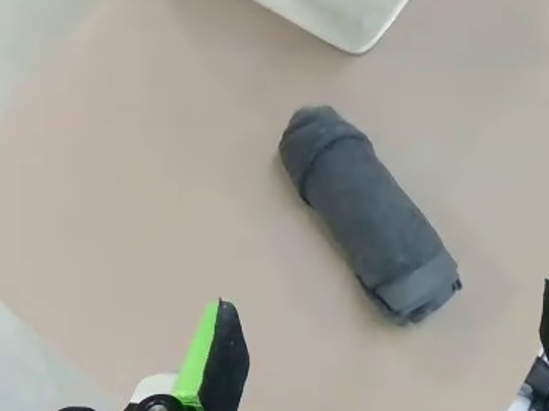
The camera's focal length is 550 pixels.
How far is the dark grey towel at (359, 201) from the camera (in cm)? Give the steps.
Physical span ≈ 21.1 cm
Edges: (297, 111), (434, 309)
Span in the image = sqrt((434 - 297)^2 + (309 - 111)^2) = 241 px
Depth = focal length * physical span / span in the image = 550 * 21.1 / 241 = 48.2 cm
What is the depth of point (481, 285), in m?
0.52
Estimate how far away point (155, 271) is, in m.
0.49
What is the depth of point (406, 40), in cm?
59.3
